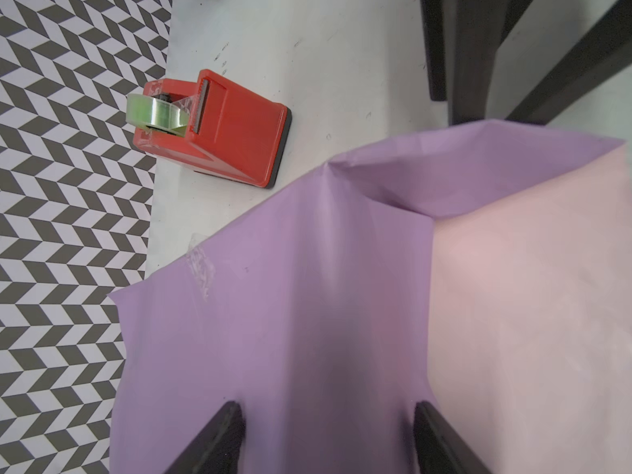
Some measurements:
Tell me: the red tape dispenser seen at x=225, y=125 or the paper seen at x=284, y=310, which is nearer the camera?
paper
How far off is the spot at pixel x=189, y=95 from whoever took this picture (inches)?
8.3
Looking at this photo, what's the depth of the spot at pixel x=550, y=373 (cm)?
9.9
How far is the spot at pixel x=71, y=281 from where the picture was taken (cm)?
37.7
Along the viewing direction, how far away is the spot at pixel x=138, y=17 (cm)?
47.3
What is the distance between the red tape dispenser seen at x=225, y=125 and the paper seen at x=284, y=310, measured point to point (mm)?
155
